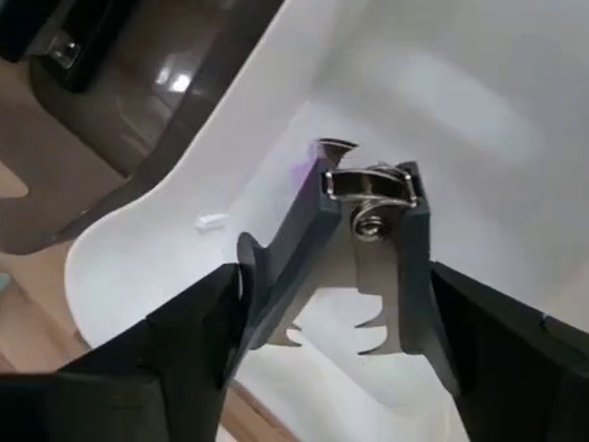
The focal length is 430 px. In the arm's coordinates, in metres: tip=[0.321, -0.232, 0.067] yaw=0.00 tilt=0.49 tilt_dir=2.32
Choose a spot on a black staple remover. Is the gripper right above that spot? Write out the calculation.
Black staple remover: at (357, 226)
Spot straight below the gripper: (337, 278)
Offset right in the image ≈ 0.011 m
Offset up in the image ≈ 0.015 m
Image right, in the arm's axes = (cos(yaw), sin(yaw)) = (cos(0.00), sin(0.00)) = (1.000, 0.000)
Image up, in the arm's axes = (-sin(yaw), cos(yaw)) = (0.000, 1.000)
Move = offset right · image right + offset up · image up = 0.011 · (1.000, 0.000) + 0.015 · (0.000, 1.000) = (0.011, 0.015) m
New position = tip + move = (0.321, -0.232) + (0.011, 0.015) = (0.332, -0.217) m
Length of the move = √(0.011² + 0.015²) = 0.019 m
Lined up (within 0.02 m)? 0.019 < 0.02, so yes
